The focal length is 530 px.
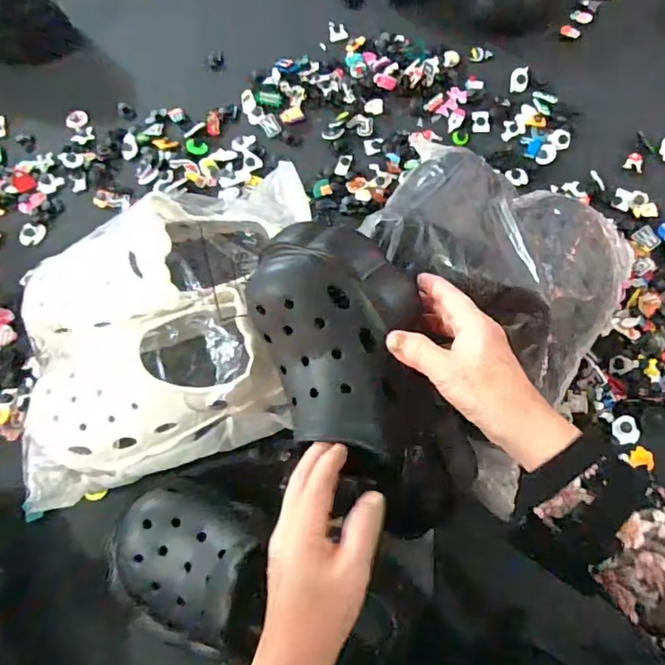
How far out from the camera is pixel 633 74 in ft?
2.038

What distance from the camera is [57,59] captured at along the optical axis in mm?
798

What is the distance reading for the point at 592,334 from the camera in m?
0.475

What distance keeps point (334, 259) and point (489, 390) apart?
0.499ft

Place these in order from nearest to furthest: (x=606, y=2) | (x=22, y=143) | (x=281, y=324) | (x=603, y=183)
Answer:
(x=281, y=324)
(x=603, y=183)
(x=606, y=2)
(x=22, y=143)

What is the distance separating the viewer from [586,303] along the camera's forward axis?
0.445 m

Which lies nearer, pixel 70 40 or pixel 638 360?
pixel 638 360

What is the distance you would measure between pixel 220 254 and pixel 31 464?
0.254 meters

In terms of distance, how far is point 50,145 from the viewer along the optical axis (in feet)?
2.439

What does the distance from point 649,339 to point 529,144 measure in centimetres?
27.8

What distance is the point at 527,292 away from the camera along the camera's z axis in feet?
1.386

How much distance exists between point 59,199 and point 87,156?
0.210ft

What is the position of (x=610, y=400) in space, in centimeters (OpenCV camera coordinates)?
(27.7, 6.8, 48.8)

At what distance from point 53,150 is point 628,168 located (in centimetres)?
72.5

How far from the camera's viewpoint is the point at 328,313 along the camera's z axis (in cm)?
40.7

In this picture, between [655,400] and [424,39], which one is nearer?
[655,400]

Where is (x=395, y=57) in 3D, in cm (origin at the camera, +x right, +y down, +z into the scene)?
(8.6, -36.6, 67.9)

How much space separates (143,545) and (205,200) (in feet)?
1.076

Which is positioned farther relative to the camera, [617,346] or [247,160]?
[247,160]

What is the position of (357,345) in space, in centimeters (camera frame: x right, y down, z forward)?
(2.2, 0.9, 40.9)

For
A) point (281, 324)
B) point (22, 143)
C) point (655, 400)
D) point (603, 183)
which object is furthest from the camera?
point (22, 143)

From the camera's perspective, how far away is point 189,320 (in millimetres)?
499

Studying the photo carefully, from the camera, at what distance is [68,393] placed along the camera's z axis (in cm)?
52.5
